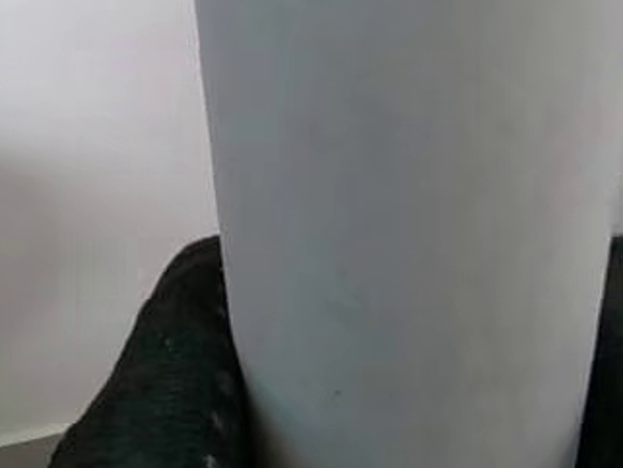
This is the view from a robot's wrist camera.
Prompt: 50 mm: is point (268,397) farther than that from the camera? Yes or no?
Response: Yes.

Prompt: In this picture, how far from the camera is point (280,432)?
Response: 67 mm.

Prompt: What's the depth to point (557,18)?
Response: 55 mm.

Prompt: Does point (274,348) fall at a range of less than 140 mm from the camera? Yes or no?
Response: Yes.

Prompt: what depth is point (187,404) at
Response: 63 mm.

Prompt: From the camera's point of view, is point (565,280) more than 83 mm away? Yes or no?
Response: No.

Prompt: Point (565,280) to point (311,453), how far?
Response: 25 mm.

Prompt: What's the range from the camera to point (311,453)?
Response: 66 mm.

